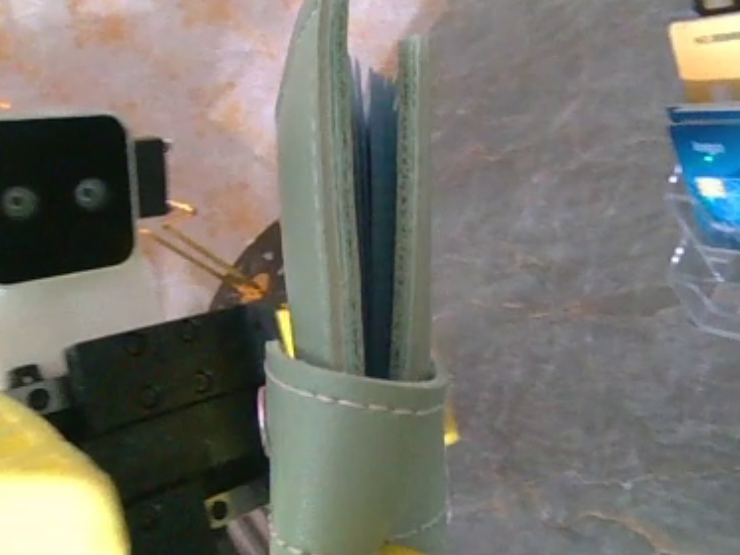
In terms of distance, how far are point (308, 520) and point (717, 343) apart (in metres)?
0.269

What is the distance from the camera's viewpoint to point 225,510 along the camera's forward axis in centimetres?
21.8

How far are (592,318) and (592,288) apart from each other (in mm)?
17

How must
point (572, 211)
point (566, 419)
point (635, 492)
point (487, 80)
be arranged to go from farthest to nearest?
point (487, 80) > point (572, 211) > point (566, 419) > point (635, 492)

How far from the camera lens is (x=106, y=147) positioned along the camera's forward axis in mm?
202

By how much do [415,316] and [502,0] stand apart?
0.572 m

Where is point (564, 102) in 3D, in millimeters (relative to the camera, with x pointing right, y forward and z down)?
(118, 473, -107)

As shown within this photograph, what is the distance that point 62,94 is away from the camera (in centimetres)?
64.8

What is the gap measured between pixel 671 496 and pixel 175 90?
55.1 cm

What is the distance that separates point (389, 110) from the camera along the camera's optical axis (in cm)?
9.1

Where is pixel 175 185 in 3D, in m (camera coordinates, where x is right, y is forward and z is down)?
(-0.177, 0.706, -0.084)

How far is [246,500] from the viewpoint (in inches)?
8.77

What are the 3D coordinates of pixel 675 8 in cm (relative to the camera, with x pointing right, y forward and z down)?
(17.2, 43.9, -15.2)

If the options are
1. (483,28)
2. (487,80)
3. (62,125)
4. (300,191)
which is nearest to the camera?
(300,191)

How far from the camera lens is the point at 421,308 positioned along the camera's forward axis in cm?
9.0

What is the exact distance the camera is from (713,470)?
11.09 inches

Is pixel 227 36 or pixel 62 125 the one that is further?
pixel 227 36

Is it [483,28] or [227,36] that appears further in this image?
[227,36]

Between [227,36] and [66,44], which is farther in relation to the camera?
[227,36]

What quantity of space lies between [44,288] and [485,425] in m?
0.238

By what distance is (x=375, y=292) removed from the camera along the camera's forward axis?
0.090 m

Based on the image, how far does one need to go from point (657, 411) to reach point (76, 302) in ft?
0.744

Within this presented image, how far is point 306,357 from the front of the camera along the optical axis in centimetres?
8.7
